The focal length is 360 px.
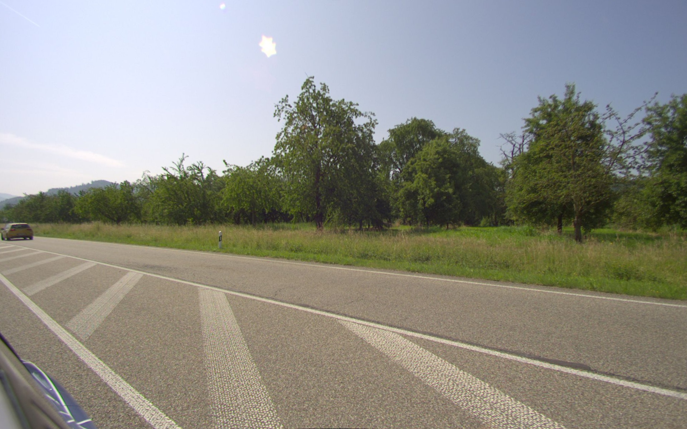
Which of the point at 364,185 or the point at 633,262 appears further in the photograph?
the point at 364,185

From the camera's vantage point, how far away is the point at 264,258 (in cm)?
1374

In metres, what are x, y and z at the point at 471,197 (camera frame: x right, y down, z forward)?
(11.44, -1.31, 30.71)

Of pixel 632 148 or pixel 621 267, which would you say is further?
pixel 632 148

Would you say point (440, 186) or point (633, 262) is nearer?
point (633, 262)

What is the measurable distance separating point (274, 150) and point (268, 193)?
12247mm

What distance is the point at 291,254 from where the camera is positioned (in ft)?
45.2

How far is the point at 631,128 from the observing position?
14.0 m

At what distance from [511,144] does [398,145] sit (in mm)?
17768

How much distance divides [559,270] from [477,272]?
2.57m

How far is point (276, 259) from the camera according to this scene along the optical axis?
13573 millimetres

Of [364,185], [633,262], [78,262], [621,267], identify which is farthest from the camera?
[364,185]

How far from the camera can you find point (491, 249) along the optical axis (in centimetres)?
1180

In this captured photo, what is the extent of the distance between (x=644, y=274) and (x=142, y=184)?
5826cm

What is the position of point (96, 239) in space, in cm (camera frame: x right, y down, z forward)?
(-1940, 204, 2865)

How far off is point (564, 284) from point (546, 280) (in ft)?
1.18

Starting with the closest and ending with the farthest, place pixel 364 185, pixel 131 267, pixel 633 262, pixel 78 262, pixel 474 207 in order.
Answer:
1. pixel 633 262
2. pixel 131 267
3. pixel 78 262
4. pixel 364 185
5. pixel 474 207

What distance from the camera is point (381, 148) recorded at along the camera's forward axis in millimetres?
25650

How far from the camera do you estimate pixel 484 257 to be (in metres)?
11.2

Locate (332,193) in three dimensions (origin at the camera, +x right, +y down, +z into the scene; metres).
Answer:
(-0.37, -1.38, 25.63)

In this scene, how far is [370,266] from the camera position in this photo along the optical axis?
10793 mm

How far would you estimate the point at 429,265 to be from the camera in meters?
11.9

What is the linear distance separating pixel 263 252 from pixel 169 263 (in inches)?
148
